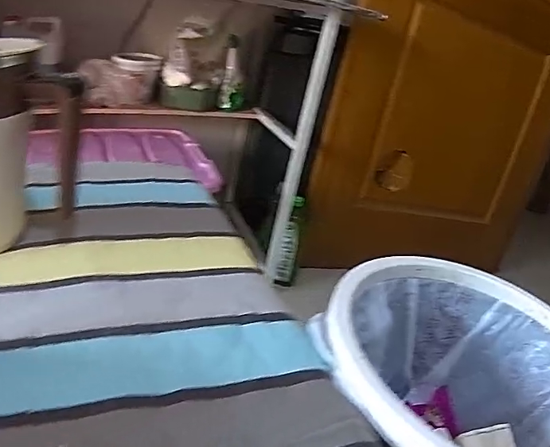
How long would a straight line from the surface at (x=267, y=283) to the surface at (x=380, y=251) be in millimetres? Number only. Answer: 1172
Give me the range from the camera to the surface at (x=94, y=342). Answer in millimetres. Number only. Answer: 237
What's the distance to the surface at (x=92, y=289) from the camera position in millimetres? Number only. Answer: 278
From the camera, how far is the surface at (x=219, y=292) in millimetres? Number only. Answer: 303
